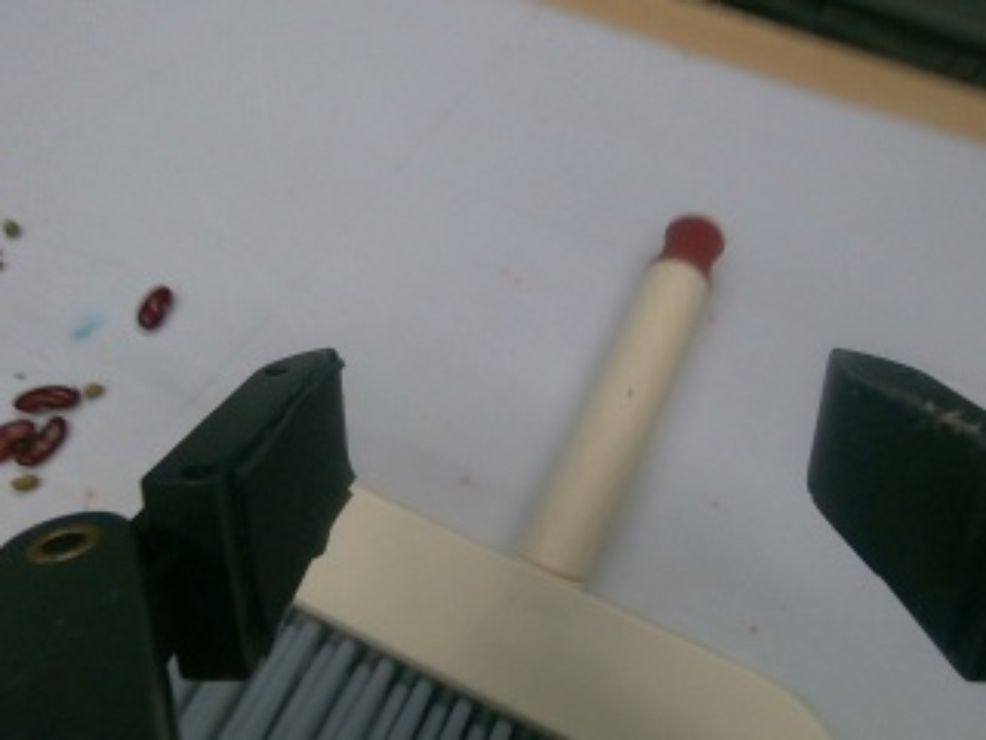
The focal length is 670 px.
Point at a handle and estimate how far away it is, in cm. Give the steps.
Pixel: (623, 414)
Endpoints: (594, 379), (659, 408)
Size in the image = √((659 - 594)² + (408 - 379)²) = 71 px
Physical size ≈ 2.2 cm
Distance from the camera = focal length · physical size / size in the image = 670 · 2.2 / 71 = 20.8 cm
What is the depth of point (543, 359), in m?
0.223
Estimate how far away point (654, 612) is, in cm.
18.0
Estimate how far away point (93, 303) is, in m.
0.216
